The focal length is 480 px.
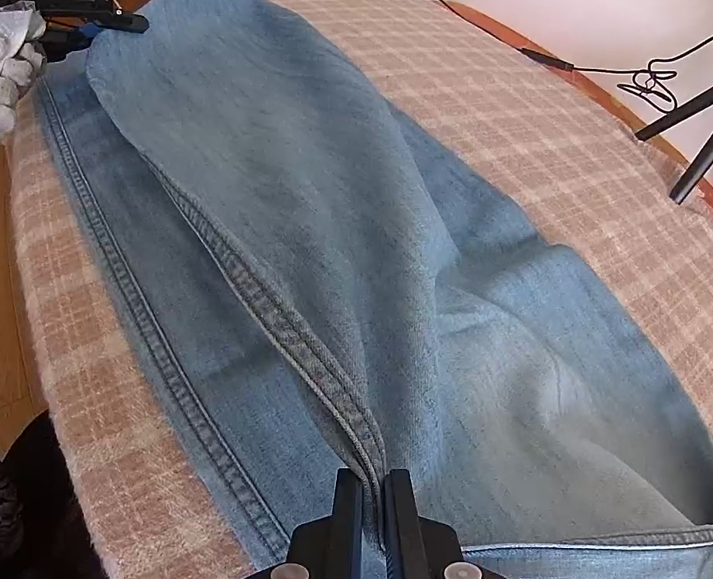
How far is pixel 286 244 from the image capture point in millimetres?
214

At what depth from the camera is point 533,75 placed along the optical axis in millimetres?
479

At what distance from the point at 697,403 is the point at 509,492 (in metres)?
0.17

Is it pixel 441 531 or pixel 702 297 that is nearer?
pixel 441 531

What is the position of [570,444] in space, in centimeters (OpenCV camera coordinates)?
(9.4, 6.5, 18.5)

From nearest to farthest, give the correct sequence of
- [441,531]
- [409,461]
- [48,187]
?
[441,531], [409,461], [48,187]

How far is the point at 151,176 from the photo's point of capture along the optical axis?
26.1cm

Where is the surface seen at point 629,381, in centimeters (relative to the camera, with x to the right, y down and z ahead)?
(14.7, 4.5, 22.3)

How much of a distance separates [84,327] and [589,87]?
0.60 metres

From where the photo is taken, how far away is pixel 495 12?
641 millimetres

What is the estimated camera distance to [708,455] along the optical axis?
0.19m

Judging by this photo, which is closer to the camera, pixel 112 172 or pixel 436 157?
pixel 112 172

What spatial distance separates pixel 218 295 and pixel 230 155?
0.09 m

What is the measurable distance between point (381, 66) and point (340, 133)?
0.19 metres

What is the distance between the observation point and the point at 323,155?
0.857 feet

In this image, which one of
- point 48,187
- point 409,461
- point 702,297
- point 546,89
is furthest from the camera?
point 546,89

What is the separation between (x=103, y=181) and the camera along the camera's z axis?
0.26 metres

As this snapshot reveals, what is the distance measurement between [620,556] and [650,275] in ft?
0.73

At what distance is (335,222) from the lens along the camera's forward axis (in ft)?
0.74

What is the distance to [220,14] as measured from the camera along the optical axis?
371 millimetres

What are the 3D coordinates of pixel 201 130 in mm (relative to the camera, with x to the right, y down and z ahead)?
(-95, -101, 276)

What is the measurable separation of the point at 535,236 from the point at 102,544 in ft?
0.93

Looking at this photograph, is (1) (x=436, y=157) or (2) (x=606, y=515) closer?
(2) (x=606, y=515)
